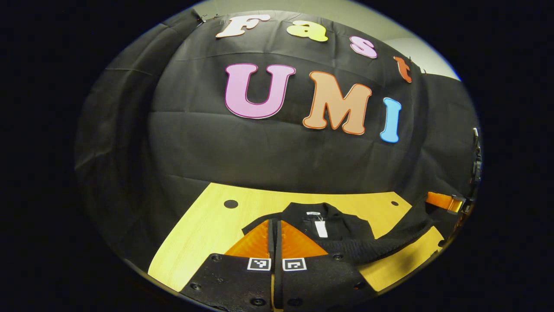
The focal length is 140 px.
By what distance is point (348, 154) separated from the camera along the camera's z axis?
1.910 ft

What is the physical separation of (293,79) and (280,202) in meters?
0.57

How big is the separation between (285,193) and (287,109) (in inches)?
15.69

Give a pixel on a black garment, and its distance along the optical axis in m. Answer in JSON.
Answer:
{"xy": [346, 225], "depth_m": 0.339}

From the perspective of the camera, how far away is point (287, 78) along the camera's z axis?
0.49m

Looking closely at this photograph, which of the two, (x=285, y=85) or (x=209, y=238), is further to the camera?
(x=285, y=85)

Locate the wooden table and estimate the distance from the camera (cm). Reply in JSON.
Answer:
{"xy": [207, 230], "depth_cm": 30.0}

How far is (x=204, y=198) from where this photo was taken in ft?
1.47

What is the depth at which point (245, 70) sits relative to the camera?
1.572 feet

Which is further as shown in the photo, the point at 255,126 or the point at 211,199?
the point at 255,126

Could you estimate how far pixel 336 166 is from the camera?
60.1 cm

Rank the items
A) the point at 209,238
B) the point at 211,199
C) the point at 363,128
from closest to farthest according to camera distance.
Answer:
the point at 209,238, the point at 211,199, the point at 363,128

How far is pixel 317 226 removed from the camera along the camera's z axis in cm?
34.7

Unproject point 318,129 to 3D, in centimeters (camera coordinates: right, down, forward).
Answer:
(17.3, -13.4, 54.4)

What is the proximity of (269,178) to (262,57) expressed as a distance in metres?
0.65

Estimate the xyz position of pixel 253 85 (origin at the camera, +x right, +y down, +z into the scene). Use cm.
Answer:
(-9.7, -34.6, 49.9)

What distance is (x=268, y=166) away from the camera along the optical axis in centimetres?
59.7

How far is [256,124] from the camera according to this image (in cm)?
53.9

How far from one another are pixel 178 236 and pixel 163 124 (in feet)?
1.97
